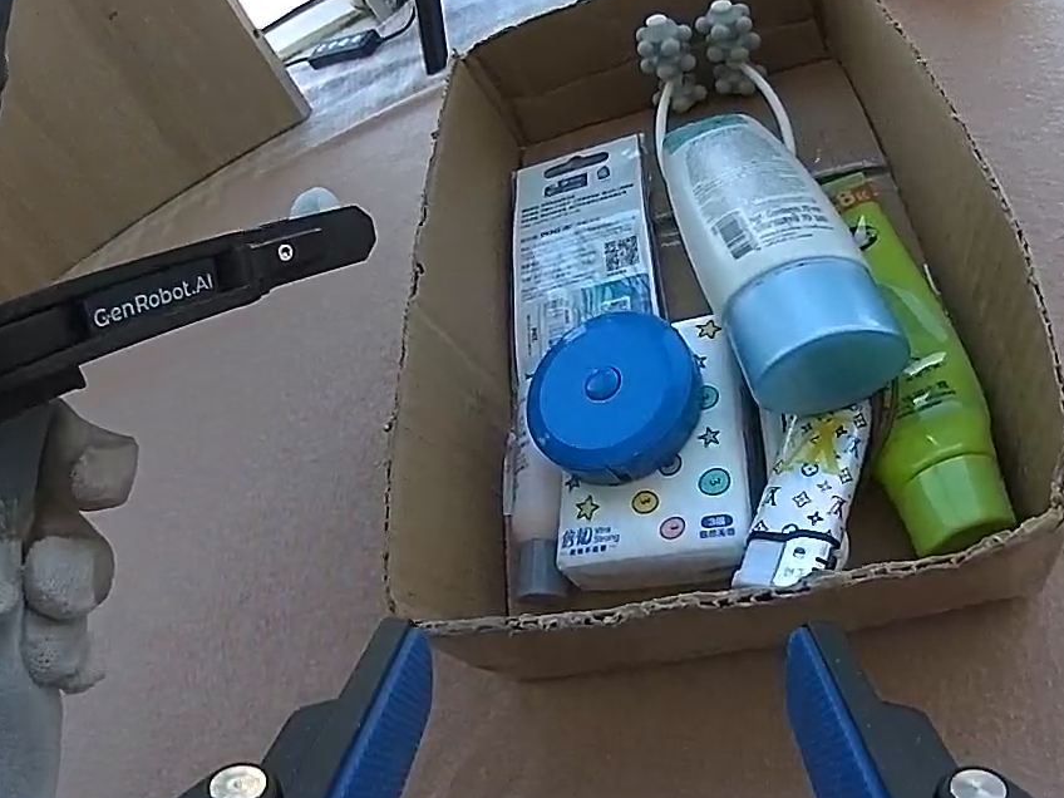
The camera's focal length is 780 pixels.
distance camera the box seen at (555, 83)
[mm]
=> 324mm
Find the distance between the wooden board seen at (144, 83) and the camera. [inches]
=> 17.6in
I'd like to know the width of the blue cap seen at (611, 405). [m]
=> 0.048m
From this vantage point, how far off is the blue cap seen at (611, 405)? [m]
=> 0.206m
